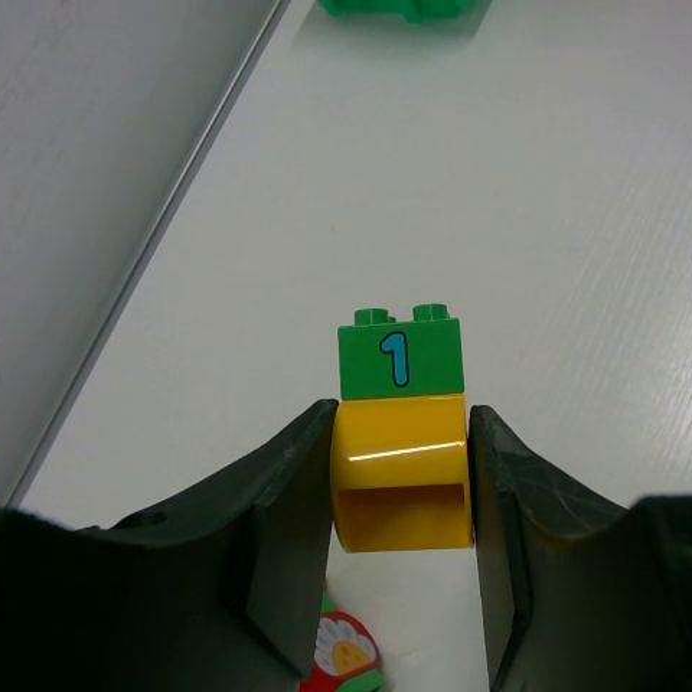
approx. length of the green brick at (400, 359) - 1.2 inches.
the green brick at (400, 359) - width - 0.7 inches.
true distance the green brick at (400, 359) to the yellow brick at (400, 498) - 1.4 inches.
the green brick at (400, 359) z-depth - 5.7 inches.
